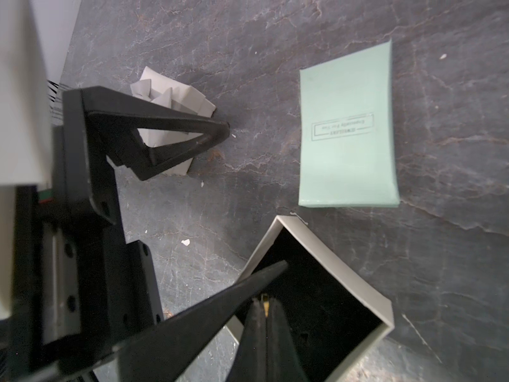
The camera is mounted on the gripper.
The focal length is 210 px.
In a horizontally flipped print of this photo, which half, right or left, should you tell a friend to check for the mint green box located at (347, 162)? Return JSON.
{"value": "left"}
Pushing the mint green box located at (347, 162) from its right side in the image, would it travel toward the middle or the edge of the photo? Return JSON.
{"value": "the middle"}
